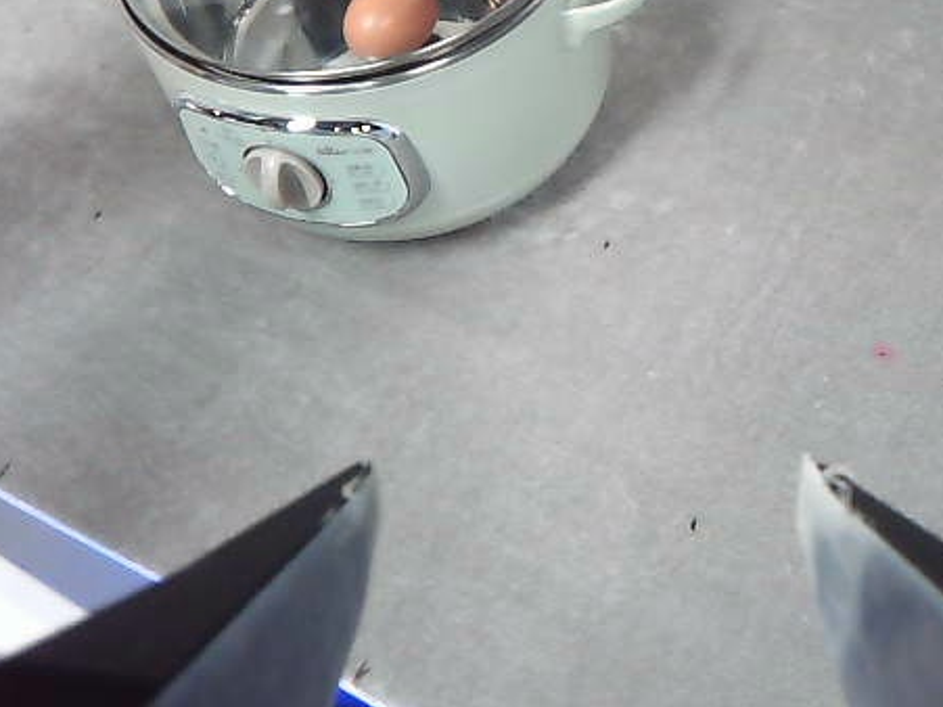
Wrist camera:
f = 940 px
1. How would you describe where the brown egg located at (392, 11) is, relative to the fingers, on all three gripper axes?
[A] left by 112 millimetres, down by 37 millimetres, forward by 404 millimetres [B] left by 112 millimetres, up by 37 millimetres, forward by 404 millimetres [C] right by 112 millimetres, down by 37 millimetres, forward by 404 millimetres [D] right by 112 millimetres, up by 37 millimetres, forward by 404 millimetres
B
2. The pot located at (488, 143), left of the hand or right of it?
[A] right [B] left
B
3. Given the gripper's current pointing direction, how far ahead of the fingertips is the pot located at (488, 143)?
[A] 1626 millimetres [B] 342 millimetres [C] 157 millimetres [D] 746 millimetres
B
